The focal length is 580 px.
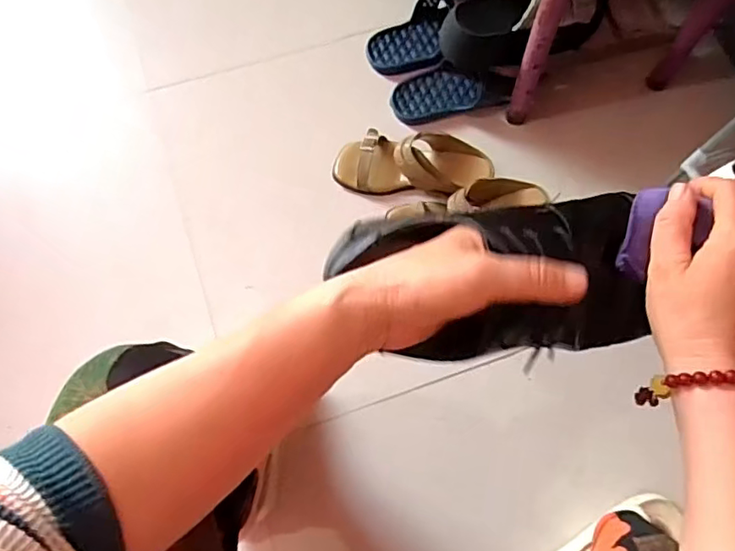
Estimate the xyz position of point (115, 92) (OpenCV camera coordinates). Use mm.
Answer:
(-891, -650, 2104)

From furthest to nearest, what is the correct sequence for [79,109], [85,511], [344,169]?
[79,109]
[344,169]
[85,511]

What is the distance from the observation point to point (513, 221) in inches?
13.25

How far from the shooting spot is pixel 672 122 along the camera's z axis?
1.015 m

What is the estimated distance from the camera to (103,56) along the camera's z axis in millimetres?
2104

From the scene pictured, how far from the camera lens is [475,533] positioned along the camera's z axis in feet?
2.511

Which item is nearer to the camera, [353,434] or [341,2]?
[353,434]

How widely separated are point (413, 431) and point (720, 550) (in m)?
0.552

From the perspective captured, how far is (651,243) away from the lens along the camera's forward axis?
35.2 cm

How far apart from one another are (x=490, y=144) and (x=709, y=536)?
805 millimetres

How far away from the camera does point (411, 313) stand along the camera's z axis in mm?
306

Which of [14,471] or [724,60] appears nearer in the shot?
[14,471]

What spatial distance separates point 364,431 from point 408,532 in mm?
146

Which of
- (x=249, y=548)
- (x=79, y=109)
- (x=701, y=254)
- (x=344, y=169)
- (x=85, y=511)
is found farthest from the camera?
(x=79, y=109)

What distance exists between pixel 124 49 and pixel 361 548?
1998mm

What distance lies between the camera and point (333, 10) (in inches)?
82.39

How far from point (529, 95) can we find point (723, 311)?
2.041 feet

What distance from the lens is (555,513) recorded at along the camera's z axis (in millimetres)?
752

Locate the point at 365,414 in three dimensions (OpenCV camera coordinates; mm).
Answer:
(-1, 197, 818)

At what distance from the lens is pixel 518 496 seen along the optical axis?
77.0 cm

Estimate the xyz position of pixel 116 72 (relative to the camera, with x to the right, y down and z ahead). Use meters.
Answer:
(-0.903, -0.734, 2.139)

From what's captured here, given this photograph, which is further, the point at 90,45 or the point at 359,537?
the point at 90,45

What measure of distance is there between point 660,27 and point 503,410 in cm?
64.4
